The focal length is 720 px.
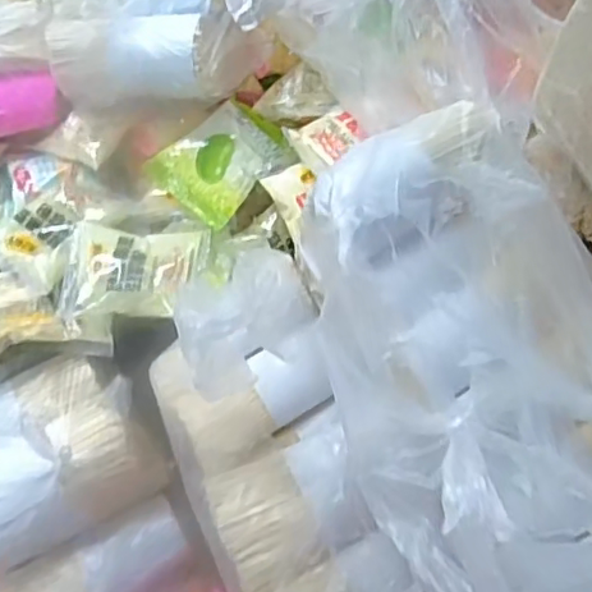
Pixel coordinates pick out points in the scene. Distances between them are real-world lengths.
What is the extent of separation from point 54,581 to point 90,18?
41.8 cm

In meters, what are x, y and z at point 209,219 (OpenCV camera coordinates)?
(-0.069, -0.064, 0.570)

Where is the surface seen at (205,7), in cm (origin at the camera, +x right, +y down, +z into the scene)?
(-6.9, -21.9, 51.9)

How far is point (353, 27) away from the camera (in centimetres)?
49.4

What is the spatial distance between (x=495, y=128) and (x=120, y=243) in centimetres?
29.3

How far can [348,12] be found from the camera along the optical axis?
49.5cm

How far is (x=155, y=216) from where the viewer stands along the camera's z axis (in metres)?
0.588

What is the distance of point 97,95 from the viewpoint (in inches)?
22.29

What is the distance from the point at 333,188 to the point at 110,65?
241 millimetres

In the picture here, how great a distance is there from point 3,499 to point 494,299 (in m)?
0.364

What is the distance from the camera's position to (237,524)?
475 mm

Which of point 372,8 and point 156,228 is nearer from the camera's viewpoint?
point 372,8

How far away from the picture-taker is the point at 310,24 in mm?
528

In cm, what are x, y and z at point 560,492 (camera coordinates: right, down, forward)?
(14.2, 10.2, 40.2)

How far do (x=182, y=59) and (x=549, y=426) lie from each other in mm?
350

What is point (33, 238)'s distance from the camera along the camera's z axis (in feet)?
1.873

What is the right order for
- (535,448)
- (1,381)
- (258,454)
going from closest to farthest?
(535,448) < (258,454) < (1,381)

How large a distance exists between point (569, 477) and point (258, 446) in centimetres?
18.9

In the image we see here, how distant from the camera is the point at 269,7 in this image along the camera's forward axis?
20.30 inches

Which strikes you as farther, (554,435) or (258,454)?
(258,454)

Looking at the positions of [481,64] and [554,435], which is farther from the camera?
[481,64]

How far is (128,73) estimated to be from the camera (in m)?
0.544

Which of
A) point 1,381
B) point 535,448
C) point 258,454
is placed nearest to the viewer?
point 535,448
